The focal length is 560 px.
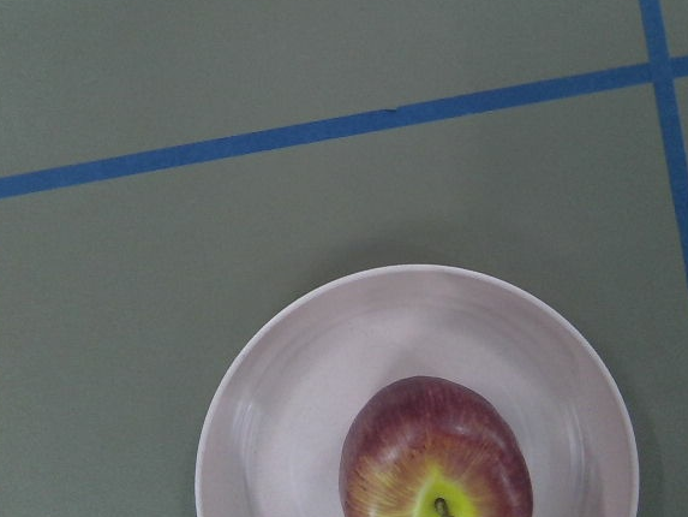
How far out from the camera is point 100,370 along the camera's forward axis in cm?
27.5

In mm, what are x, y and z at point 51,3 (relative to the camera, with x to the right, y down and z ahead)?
(-142, -124, 271)

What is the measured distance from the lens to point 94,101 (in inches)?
10.71

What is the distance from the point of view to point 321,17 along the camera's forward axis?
27.0 cm

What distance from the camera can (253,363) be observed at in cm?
25.4

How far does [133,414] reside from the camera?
0.903 ft

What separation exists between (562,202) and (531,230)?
2.0 centimetres

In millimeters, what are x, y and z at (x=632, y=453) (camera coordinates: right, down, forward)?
(130, 88, 249)

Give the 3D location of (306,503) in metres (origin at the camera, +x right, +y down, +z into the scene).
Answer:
(-0.018, 0.119, 0.270)

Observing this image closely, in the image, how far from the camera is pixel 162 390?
275mm

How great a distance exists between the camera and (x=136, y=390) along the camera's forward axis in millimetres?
275

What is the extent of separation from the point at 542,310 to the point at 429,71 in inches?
4.93

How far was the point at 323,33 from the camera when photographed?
27.0 cm

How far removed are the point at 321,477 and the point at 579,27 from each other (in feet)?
0.826

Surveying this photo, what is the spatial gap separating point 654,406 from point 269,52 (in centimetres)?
25.6

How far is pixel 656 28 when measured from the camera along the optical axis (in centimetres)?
26.9

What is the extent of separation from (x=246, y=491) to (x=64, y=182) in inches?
6.86

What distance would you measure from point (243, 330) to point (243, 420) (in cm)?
4.3
